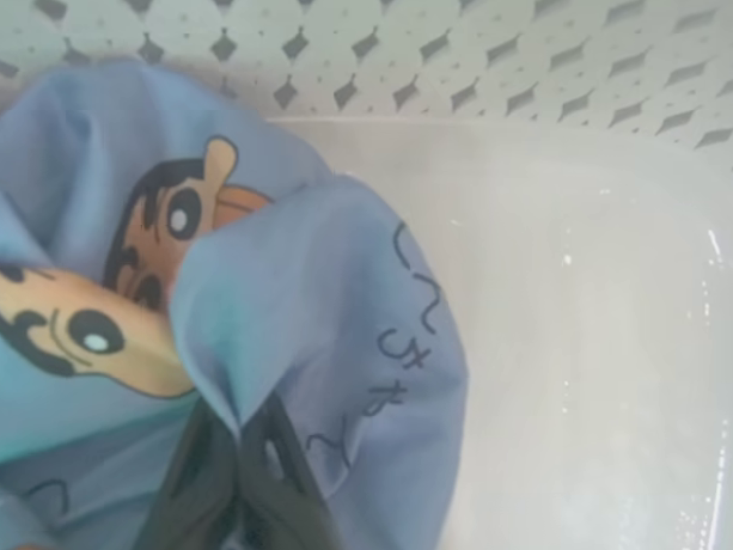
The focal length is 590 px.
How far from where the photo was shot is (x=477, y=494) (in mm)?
161

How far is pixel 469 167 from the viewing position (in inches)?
5.92

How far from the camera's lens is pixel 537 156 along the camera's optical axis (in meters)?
0.151

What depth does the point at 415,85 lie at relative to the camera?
137 mm

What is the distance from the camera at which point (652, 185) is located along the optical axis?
150mm

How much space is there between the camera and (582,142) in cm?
14.8

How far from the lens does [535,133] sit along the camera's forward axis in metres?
0.149

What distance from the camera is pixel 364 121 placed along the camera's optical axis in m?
0.146

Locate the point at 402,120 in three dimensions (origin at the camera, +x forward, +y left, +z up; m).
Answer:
(0.148, -0.008, 0.037)

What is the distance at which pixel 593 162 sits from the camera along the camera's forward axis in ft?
0.493
